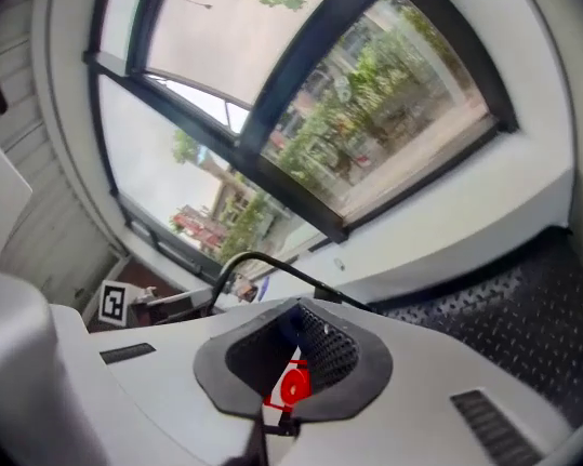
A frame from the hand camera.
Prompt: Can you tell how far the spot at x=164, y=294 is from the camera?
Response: 2.91 meters.

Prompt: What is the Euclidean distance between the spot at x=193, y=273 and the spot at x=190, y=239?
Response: 1.00 meters.

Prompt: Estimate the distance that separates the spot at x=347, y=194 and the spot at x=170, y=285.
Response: 3.95 meters.

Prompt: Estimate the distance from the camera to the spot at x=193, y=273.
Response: 2.55 meters.

